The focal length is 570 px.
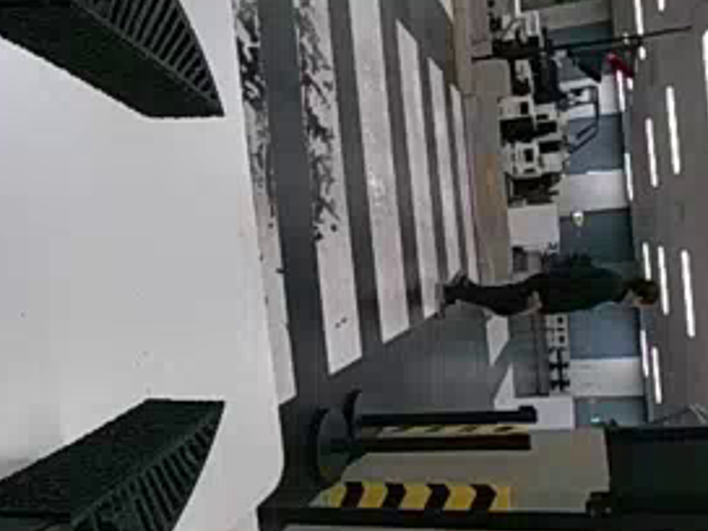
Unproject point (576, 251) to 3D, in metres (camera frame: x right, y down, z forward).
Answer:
(4.729, -0.302, 11.536)

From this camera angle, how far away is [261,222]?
2200mm

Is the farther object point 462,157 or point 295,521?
point 462,157

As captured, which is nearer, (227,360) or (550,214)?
(227,360)

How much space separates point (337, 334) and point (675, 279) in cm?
791.8

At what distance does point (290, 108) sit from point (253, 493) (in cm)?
205.8

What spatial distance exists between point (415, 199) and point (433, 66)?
1.692 metres

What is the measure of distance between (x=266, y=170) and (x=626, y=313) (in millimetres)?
11406

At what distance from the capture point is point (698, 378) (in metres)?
7.400

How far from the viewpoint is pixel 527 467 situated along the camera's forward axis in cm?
246.6

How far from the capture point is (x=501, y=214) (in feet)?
24.959

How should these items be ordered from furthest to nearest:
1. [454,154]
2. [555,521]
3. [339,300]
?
[454,154]
[339,300]
[555,521]

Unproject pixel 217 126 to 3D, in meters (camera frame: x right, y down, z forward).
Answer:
(-0.156, -0.162, 0.678)

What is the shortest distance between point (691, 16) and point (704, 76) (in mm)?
839

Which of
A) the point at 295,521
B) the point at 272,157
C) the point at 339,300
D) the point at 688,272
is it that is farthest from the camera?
the point at 688,272

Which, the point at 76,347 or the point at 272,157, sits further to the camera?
the point at 272,157

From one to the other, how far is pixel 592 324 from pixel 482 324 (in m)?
6.668

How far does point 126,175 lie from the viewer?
1.779ft

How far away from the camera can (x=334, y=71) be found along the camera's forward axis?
2.990m

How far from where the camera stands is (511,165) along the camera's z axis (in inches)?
353.81

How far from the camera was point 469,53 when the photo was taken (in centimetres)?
641.9

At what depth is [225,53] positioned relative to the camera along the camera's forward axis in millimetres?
704

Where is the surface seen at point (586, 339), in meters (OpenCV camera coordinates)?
(5.106, 1.633, 11.896)
